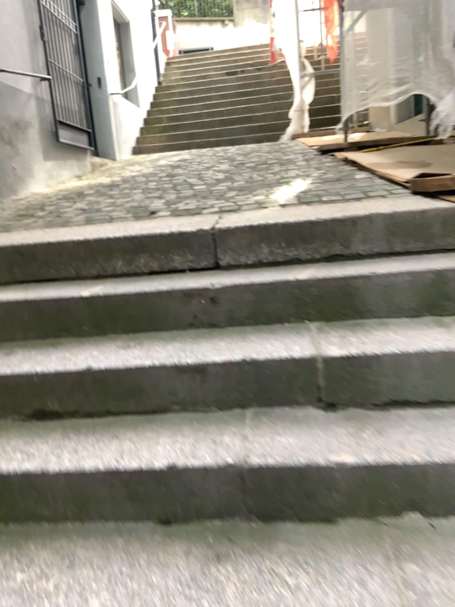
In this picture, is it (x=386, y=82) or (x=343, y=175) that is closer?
(x=386, y=82)

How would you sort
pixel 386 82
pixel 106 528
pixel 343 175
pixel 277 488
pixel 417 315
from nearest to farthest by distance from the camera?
pixel 277 488 < pixel 106 528 < pixel 417 315 < pixel 386 82 < pixel 343 175

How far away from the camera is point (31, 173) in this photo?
394 cm

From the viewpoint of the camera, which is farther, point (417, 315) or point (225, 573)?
point (417, 315)

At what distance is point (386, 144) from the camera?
354 centimetres

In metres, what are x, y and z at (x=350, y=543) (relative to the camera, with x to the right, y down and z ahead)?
(0.29, 0.58, 1.21)

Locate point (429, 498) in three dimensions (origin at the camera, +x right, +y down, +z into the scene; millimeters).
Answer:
(479, 475, 1206)

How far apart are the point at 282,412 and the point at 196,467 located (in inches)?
14.1

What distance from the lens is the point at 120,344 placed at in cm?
179

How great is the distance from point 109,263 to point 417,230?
121cm

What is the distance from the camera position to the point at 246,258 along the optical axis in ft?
6.47

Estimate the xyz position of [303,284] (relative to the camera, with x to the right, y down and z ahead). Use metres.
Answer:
(0.26, -0.04, 1.73)

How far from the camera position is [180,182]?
345cm

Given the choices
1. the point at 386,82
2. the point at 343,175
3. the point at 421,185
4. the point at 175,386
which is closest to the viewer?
the point at 175,386

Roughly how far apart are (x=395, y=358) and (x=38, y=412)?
1.13 metres

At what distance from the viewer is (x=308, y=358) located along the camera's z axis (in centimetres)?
151

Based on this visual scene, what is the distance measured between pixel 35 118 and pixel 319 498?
154 inches

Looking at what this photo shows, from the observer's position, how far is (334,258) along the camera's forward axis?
6.39 ft

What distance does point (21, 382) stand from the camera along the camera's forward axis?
1.59m

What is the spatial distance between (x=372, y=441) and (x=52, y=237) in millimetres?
1510

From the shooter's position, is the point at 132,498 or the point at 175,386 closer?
the point at 132,498

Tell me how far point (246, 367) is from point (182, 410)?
0.25 m

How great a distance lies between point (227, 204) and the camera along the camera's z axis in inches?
104
